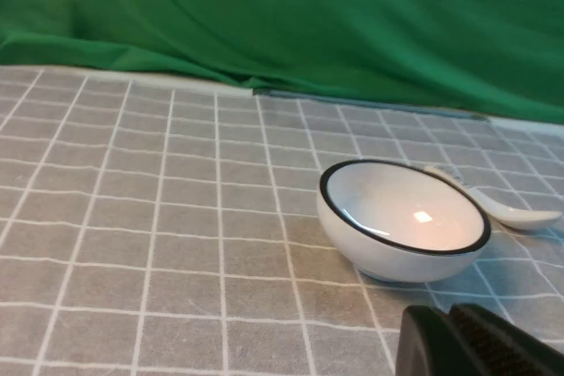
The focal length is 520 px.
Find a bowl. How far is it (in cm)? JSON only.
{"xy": [404, 224], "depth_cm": 38.4}
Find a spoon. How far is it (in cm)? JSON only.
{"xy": [523, 219], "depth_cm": 42.7}
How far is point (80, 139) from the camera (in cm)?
46.3
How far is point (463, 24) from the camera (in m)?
0.60
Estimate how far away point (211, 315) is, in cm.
31.0
